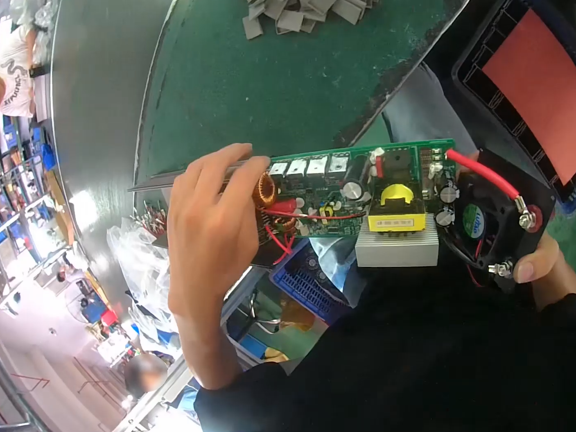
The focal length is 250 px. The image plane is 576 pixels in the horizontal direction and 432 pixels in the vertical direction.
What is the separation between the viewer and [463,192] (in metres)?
0.171

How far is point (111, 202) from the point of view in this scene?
58.1 cm

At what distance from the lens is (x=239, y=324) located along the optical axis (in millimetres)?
1853

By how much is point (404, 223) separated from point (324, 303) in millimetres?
1037

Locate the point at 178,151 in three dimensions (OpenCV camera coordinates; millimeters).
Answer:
(-157, -88, 324)

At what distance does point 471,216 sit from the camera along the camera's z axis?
6.35 inches

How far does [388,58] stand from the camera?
0.159 m

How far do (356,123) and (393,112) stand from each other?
0.886 ft

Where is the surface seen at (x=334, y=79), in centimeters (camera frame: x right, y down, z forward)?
(3.9, -11.5, 18.8)

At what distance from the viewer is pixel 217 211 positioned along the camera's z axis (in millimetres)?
178

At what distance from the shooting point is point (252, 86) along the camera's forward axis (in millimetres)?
224

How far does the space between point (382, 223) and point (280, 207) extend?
0.345 feet

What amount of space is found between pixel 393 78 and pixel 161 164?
0.343m

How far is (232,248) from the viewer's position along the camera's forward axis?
0.195 meters

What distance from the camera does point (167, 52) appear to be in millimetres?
242

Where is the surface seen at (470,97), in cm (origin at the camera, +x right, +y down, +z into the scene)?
(45.5, -29.2, 45.1)
